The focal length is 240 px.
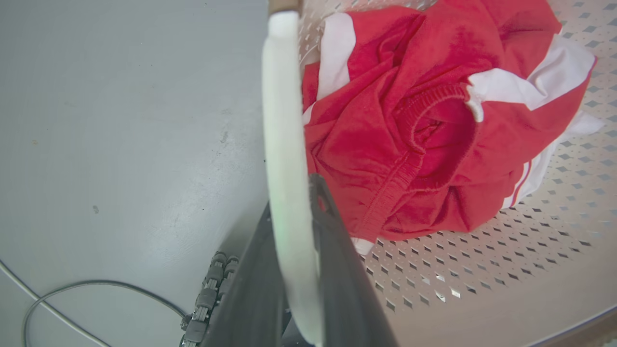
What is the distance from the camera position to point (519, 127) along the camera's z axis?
0.212 metres

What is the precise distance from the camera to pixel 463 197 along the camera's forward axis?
0.236 meters

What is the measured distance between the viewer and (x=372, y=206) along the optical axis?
0.714 ft

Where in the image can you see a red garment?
(409,126)
